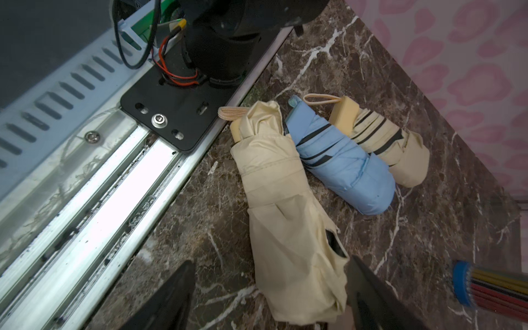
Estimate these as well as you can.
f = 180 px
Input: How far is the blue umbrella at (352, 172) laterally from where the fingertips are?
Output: About 9.8 cm to the right, I think.
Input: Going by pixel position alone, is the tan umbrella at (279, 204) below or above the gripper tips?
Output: The tan umbrella at (279, 204) appears above the gripper tips in the picture.
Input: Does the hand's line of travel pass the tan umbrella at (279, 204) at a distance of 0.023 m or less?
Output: Yep.
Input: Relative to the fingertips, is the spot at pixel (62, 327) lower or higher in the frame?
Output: The spot at pixel (62, 327) is lower in the frame.
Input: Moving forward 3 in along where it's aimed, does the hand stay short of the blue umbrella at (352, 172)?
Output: Yep.
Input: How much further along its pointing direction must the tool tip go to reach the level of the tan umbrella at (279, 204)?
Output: Still 6.3 cm.
